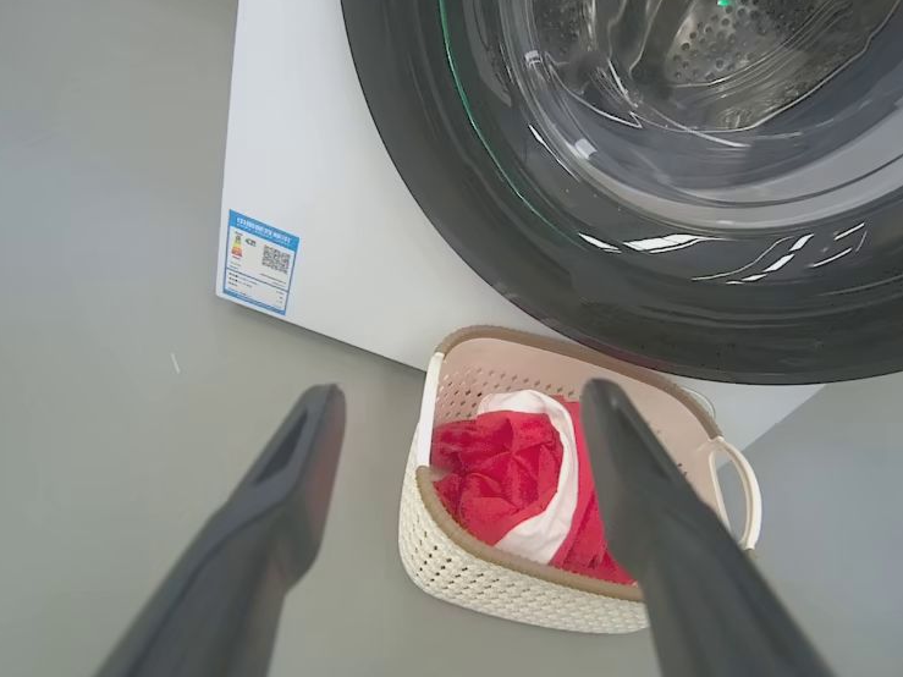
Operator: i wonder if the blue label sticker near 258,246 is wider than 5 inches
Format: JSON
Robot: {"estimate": false}
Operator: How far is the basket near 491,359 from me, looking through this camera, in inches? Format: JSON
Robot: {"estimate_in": 21.9}
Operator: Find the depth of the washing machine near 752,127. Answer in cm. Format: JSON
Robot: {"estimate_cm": 44.7}
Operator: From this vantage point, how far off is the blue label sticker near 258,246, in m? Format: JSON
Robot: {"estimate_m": 0.559}
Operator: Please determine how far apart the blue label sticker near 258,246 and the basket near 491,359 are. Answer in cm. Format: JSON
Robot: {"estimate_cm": 24.2}
